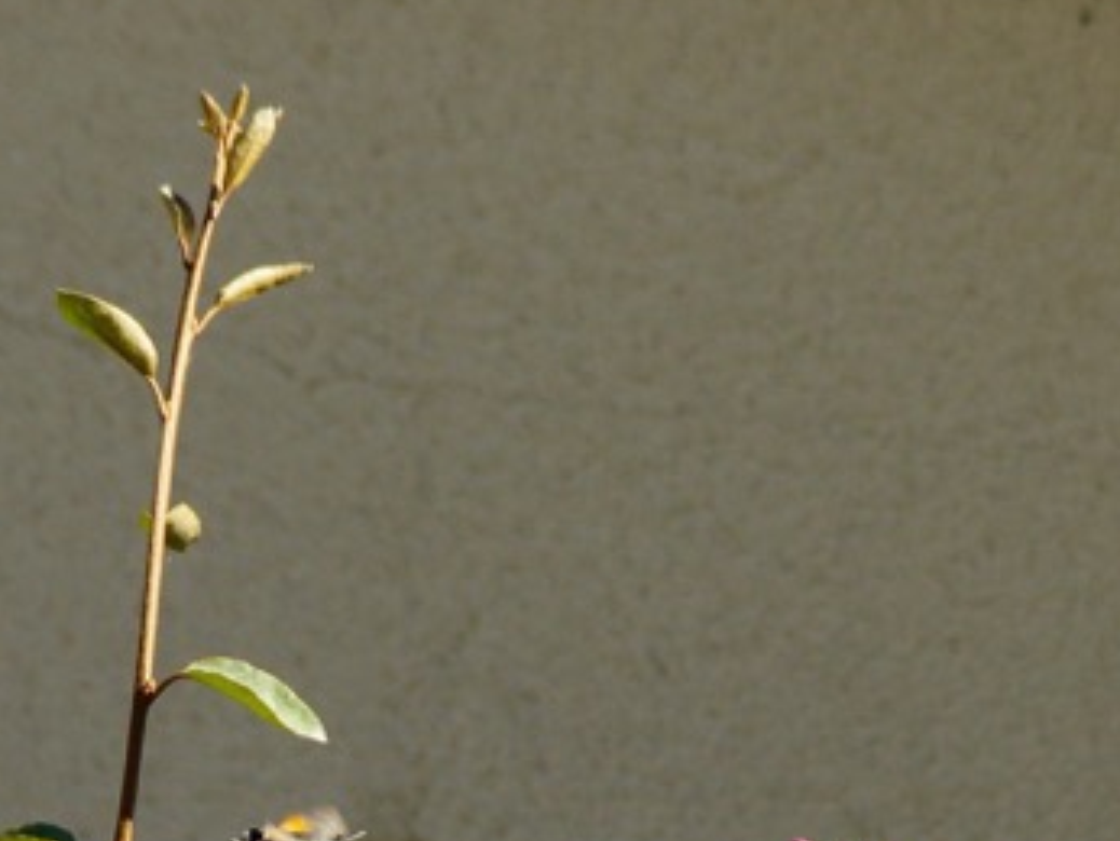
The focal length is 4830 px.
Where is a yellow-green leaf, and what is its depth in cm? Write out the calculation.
Pixel: (260, 693)
Opposite edges: (199, 661), (328, 735)
Apparent size = sqrt((328 - 199)^2 + (735 - 661)^2) = 149 px
Physical size: about 4.2 cm
Distance = focal length * physical size / apparent size = 4830 * 4.2 / 149 = 136.1 cm
